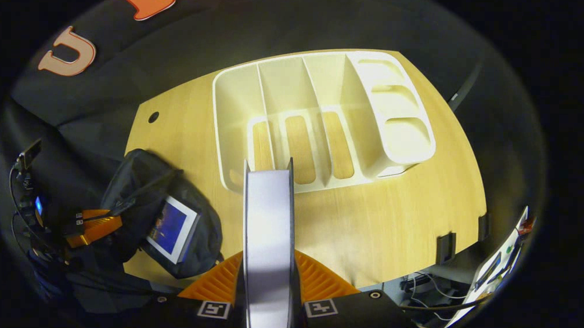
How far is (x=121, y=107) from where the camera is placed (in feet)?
1.769

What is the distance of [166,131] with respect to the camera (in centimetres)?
49.9

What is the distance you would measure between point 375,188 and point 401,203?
0.227 ft

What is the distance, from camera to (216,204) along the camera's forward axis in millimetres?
391

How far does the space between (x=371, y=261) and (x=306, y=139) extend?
12.69 inches

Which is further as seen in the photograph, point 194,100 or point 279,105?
point 194,100

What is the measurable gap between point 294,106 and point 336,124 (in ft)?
0.352

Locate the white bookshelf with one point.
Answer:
(320, 115)

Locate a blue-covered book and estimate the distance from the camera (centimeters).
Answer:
(172, 229), 34.1 centimeters

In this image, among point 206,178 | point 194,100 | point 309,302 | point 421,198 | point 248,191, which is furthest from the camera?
point 194,100

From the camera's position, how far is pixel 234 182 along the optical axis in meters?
0.307

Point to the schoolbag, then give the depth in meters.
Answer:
(140,179), 0.350 meters

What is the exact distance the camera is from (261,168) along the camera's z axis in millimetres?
403

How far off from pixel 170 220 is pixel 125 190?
173 mm

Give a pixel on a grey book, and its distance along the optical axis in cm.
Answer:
(269, 215), 11.4 cm

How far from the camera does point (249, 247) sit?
0.350ft

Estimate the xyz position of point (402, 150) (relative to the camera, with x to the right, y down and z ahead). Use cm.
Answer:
(16.1, -2.6, 24.0)

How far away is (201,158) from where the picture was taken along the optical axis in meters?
0.440

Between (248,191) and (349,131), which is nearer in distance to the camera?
(248,191)

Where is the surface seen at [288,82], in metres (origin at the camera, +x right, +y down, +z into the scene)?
(-0.001, -0.182, 0.338)

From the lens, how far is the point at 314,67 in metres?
0.301
